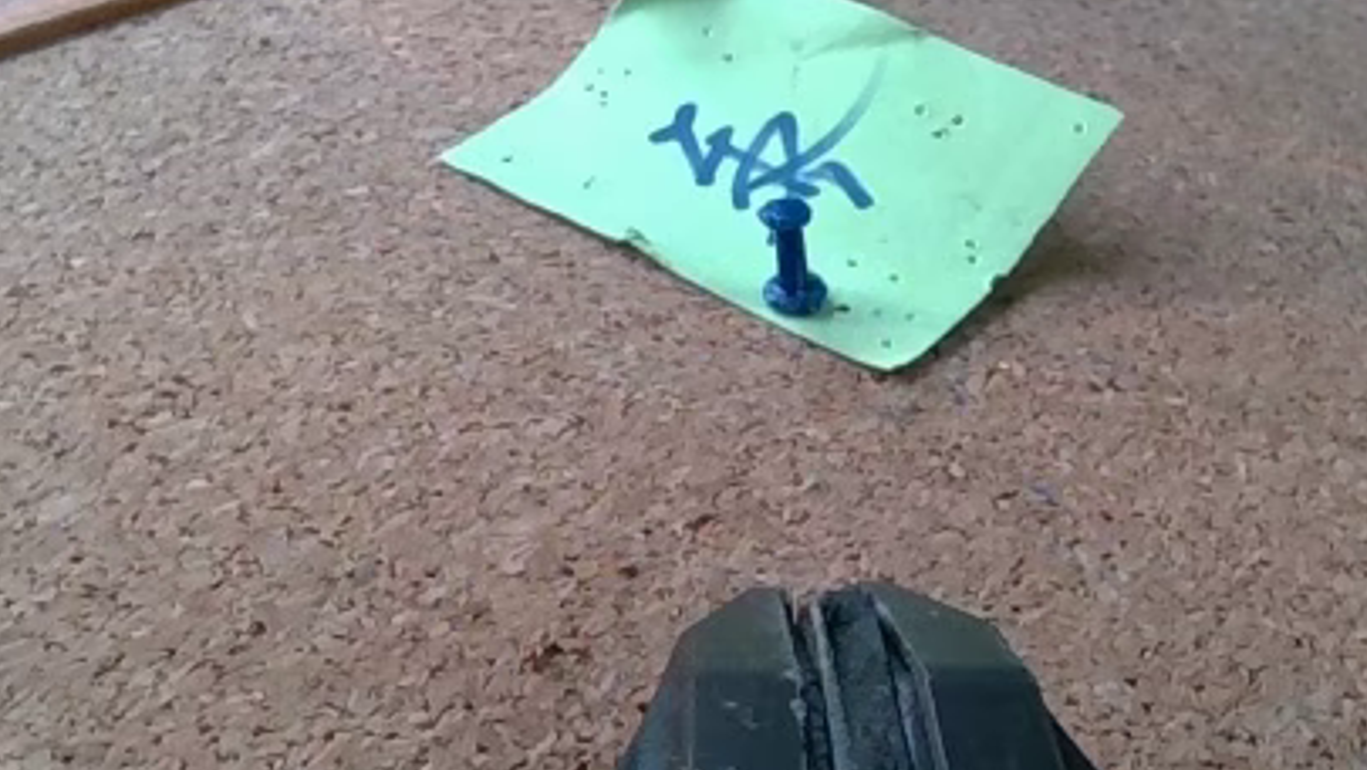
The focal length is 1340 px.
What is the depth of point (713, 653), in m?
0.088
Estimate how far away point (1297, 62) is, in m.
0.210
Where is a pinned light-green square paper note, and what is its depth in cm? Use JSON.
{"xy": [734, 86], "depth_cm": 18.2}
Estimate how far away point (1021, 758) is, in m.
0.073
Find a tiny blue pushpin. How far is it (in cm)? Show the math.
Location: (791, 295)
Endpoints: (790, 197), (795, 315)
Size in pixels = √((795 - 790)² + (315 - 197)²) = 118 px
Real size ≈ 1.4 cm
Distance from the camera = focal length × real size / size in pixels = 1340 × 1.4 / 118 = 15.9 cm
